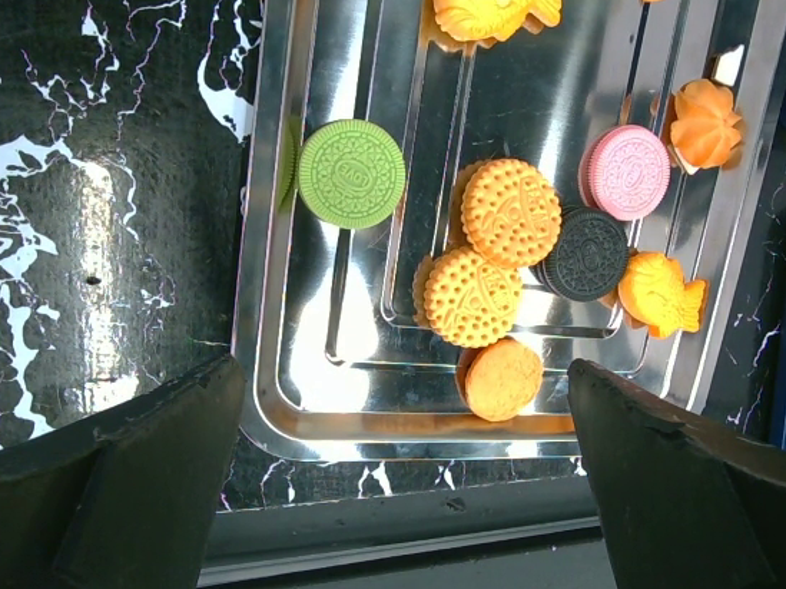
1. Scanning the photo from its left edge to its right, does the centre come after or before the black cookie?
A: after B: before
B: before
2. Would the horizontal pixel coordinate of the centre be larger than that of the black cookie?
A: no B: yes
A: no
